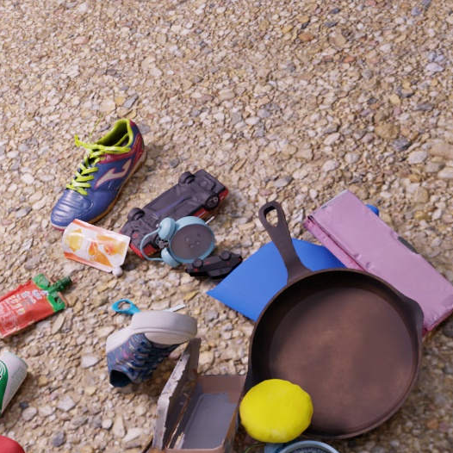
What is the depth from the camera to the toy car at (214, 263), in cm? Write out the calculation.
Opposite edges: (188, 274), (242, 258)
Real span across the view ≈ 8.7 cm
Span in the image = √((242 - 188)² + (274 - 258)²) = 56 px
Focal length ≈ 790 px
Distance = focal length · real span / span in the image = 790 · 8.7 / 56 = 122.7 cm
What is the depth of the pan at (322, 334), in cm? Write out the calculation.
Opposite edges: (267, 203), (370, 430)
Real span across the view ≈ 33.8 cm
Span in the image = √((370 - 267)² + (430 - 203)²) = 249 px
Distance = focal length · real span / span in the image = 790 · 33.8 / 249 = 107.2 cm
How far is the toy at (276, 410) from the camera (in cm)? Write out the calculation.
Opposite edges: (238, 410), (313, 410)
Real span across the view ≈ 9.5 cm
Span in the image = 313 - 238 = 75 px
Distance = focal length · real span / span in the image = 790 · 9.5 / 75 = 100.1 cm
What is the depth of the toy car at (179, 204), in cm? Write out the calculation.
Opposite edges: (129, 247), (221, 183)
Real span across the view ≈ 18.7 cm
Span in the image = √((221 - 129)² + (247 - 183)²) = 112 px
Distance = focal length · real span / span in the image = 790 · 18.7 / 112 = 131.9 cm
